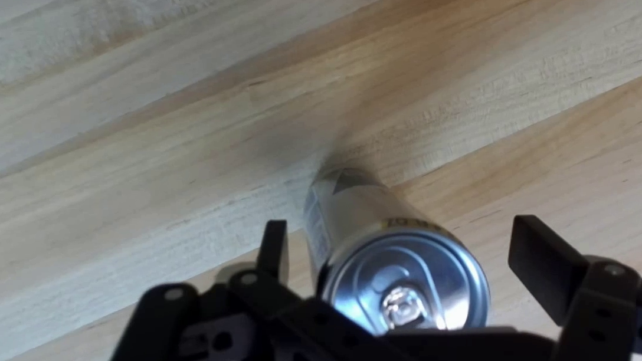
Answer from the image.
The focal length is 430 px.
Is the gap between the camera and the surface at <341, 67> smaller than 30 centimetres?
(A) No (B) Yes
(B)

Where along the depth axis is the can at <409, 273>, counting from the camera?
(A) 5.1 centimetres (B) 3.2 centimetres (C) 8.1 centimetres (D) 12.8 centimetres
(D)

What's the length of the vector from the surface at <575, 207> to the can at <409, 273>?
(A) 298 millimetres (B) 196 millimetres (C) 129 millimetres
(B)

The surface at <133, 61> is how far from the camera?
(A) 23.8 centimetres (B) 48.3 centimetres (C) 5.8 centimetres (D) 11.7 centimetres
(A)

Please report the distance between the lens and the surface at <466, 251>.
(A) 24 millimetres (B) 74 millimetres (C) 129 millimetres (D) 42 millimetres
(C)

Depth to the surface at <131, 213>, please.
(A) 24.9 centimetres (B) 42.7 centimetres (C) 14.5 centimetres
(A)

